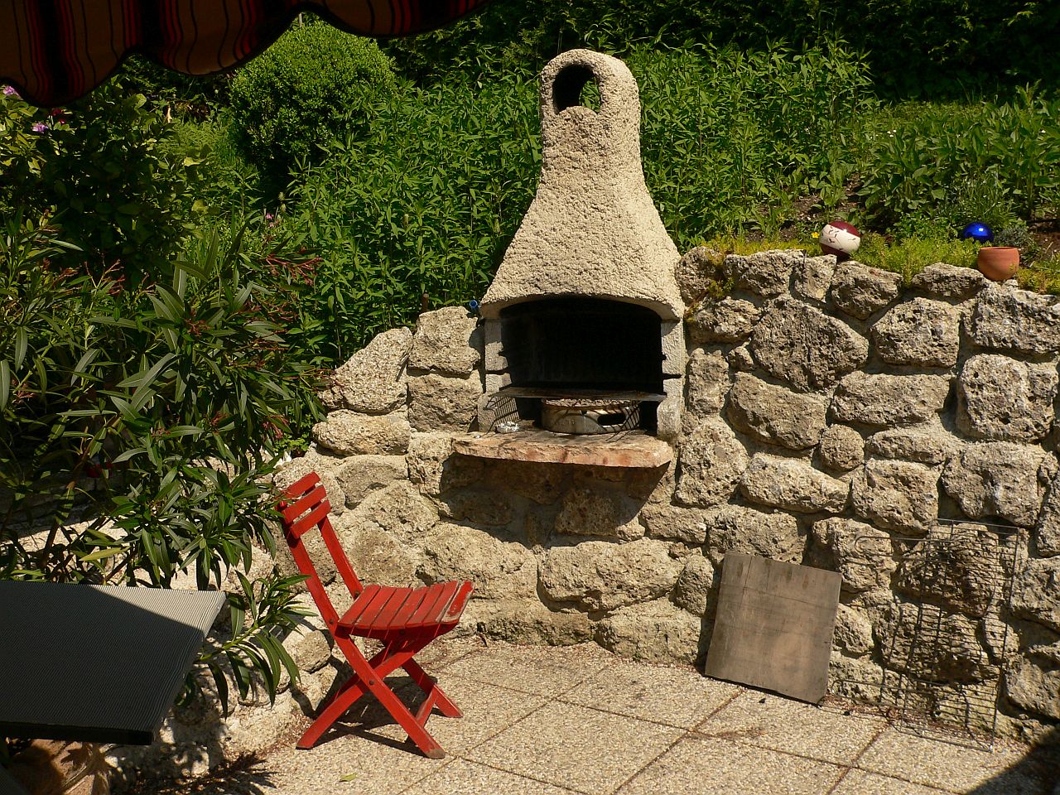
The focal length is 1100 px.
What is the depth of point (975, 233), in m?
3.67
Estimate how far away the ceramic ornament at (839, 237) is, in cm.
379.0
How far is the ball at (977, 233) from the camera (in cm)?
372.0
